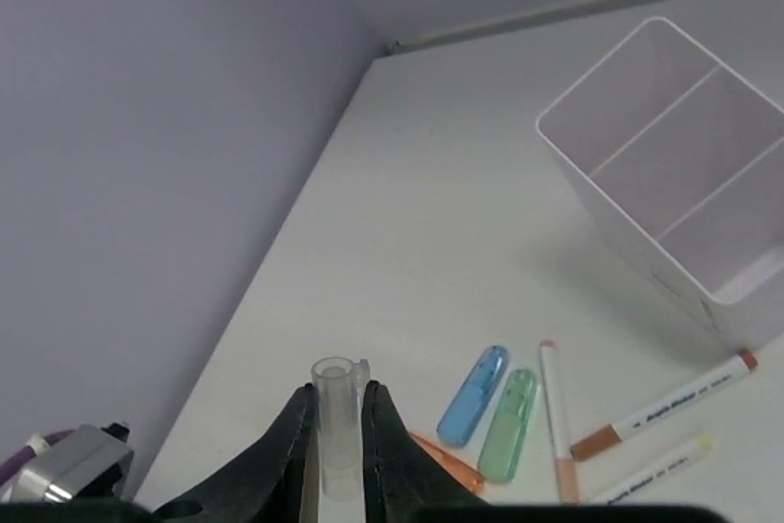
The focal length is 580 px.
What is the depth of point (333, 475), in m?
0.156
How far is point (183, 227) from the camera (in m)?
0.684
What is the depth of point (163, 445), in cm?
69.1
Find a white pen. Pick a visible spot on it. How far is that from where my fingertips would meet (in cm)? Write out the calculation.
Where the fingertips would meet: at (343, 401), depth ≈ 14.9 cm
White pen: at (611, 435), depth ≈ 37.1 cm
Ahead = object depth - fingertip depth = 37.1 - 14.9 = 22.2 cm
Right of the fingertips ≈ 16.6 cm
Down from the fingertips ≈ 5.1 cm
Distance = √(ahead² + right² + down²) = √(22.2² + 16.6² + 5.1²) = 28.2 cm
